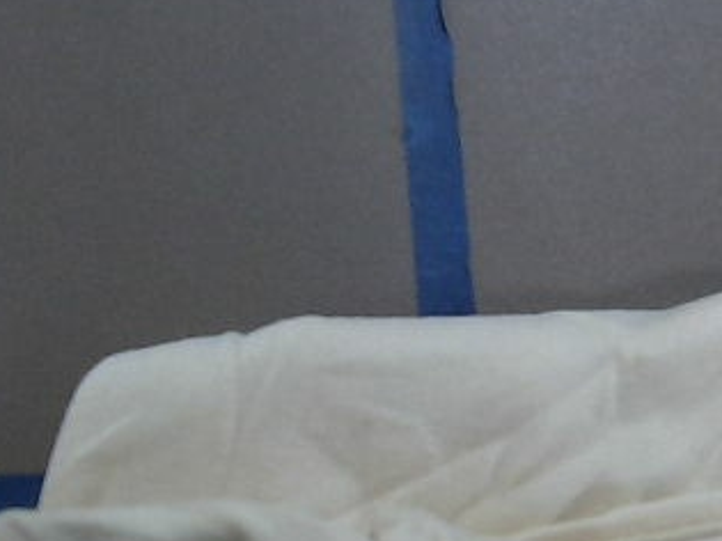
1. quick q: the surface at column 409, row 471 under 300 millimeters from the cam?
yep
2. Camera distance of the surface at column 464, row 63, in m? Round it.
0.19 meters
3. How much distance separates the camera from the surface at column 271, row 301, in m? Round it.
0.18 meters
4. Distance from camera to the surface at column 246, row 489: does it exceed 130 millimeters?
yep
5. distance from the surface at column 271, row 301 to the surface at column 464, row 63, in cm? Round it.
5 centimeters
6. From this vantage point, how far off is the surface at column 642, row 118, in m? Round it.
0.19 meters
